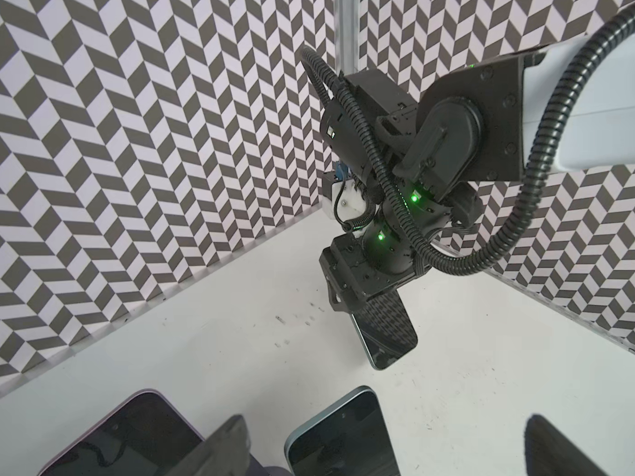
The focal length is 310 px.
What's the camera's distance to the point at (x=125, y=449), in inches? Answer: 8.9 inches
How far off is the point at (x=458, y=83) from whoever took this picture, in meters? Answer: 0.170 meters
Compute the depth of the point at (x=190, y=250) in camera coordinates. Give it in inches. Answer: 22.5 inches
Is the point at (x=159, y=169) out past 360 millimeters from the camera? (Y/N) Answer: Y
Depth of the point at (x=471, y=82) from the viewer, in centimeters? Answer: 16.3 centimeters
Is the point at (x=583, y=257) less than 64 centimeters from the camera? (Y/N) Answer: Y
